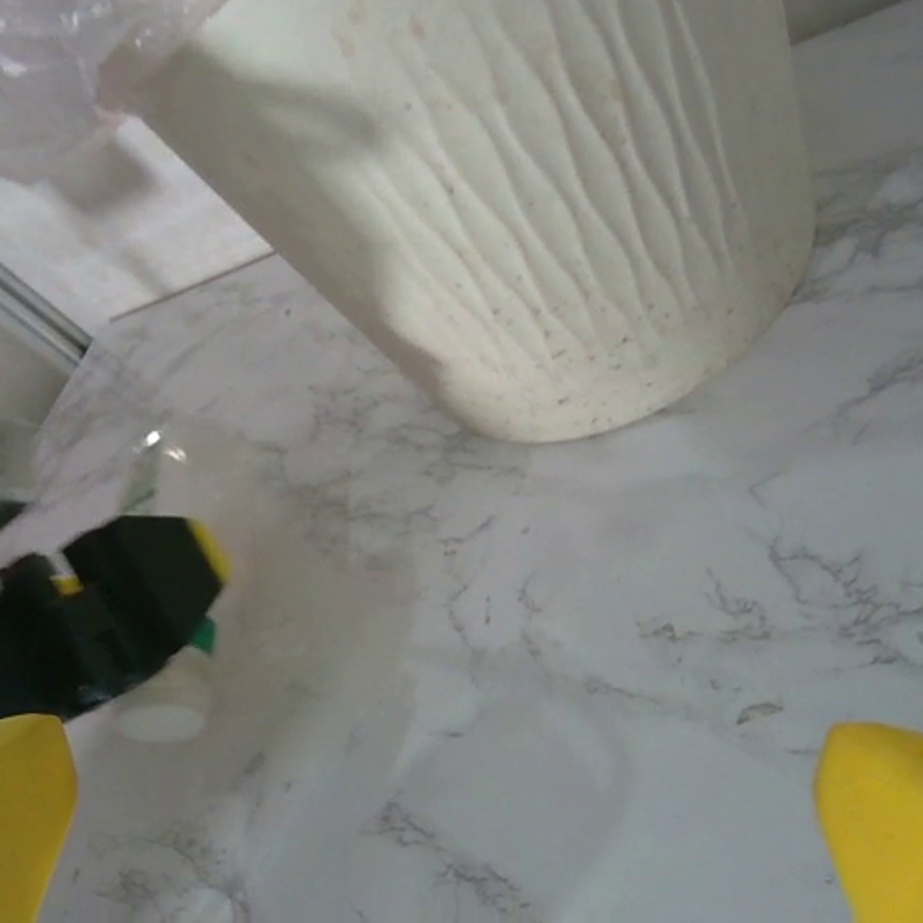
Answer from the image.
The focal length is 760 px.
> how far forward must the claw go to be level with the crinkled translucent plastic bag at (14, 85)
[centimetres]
15.3 cm
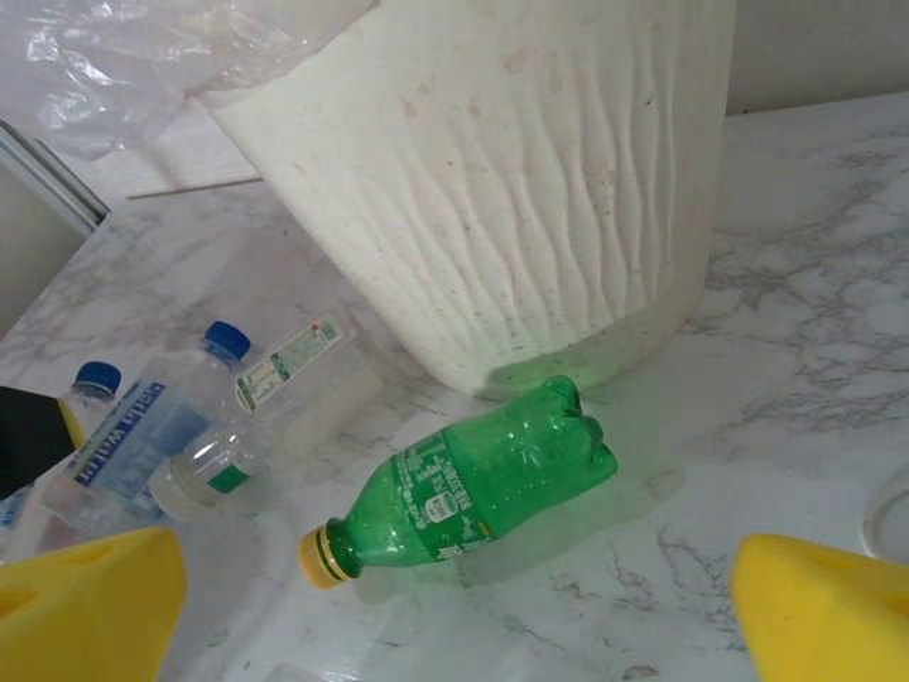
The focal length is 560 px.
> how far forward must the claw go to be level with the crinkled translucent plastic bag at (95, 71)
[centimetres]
9.3 cm
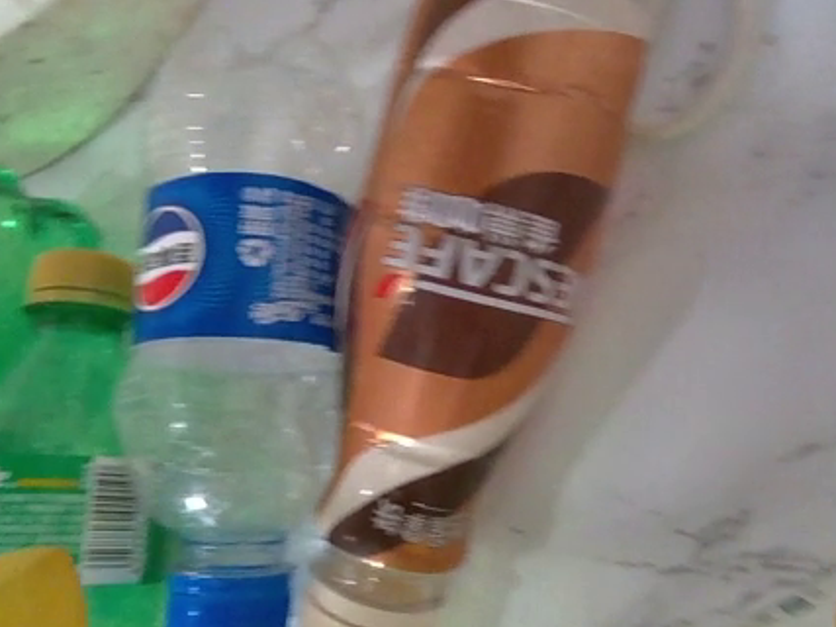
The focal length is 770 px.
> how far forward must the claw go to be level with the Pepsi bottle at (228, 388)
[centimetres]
8.3 cm
